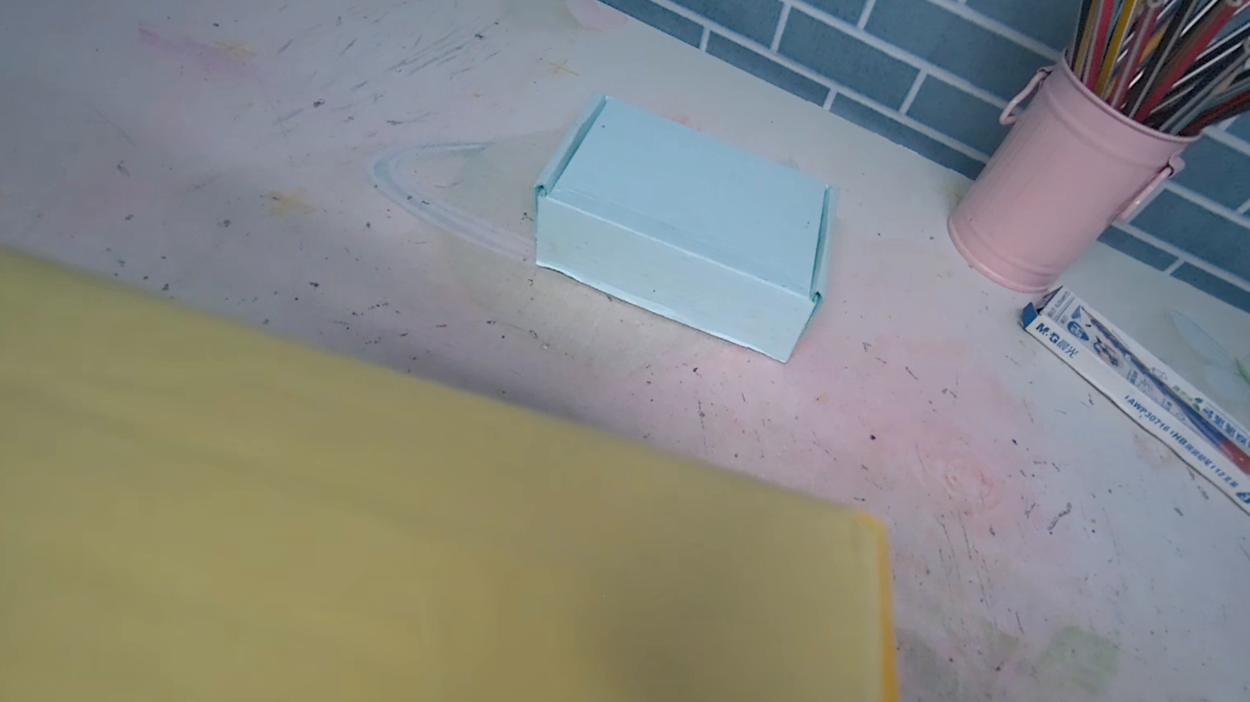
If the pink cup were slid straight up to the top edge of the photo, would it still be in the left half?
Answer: no
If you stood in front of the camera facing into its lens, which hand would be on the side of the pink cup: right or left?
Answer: left
